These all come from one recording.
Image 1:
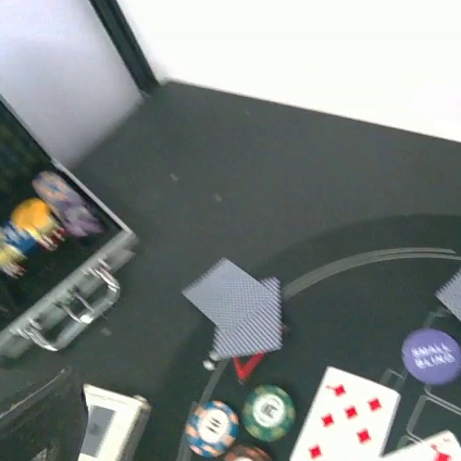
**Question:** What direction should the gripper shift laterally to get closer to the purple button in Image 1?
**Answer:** right

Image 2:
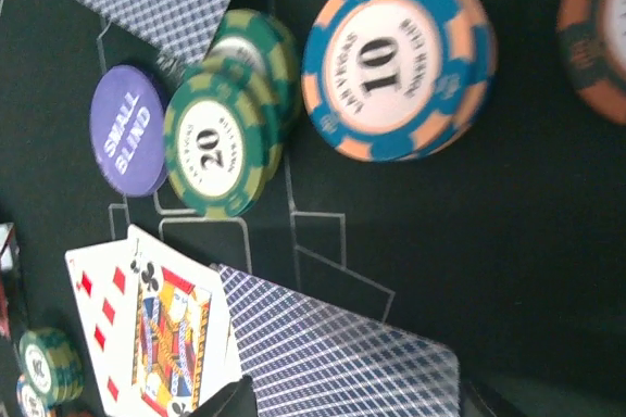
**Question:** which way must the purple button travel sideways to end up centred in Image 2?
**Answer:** right

